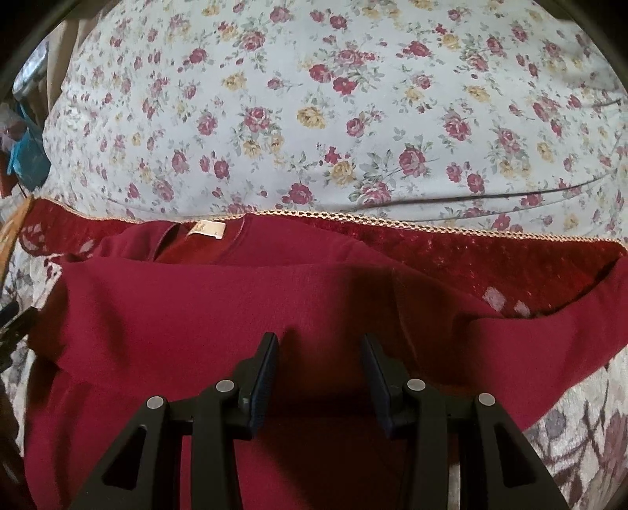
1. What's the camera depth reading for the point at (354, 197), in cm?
21.9
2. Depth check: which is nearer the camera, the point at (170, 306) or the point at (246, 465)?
point at (246, 465)
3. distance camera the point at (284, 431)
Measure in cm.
9.9
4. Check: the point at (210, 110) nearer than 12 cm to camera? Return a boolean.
false
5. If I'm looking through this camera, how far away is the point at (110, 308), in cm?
14.3
